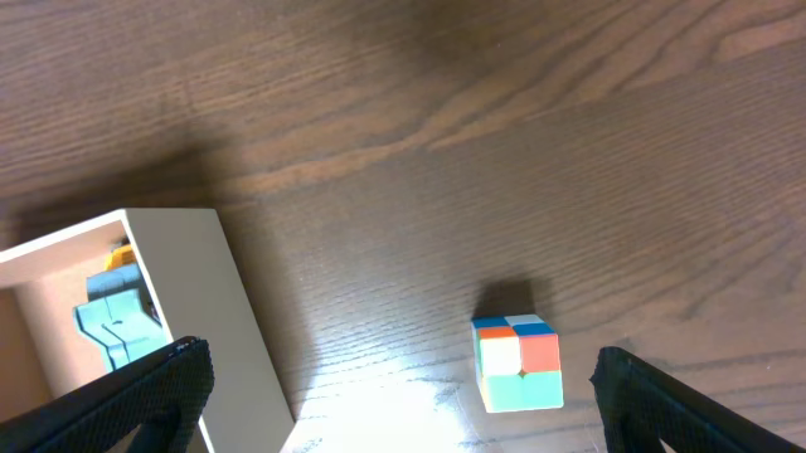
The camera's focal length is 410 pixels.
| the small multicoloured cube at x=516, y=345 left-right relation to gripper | right |
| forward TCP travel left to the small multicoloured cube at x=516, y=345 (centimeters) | 13.6 |
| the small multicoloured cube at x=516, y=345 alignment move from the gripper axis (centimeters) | 7.5 right and 10.9 down |
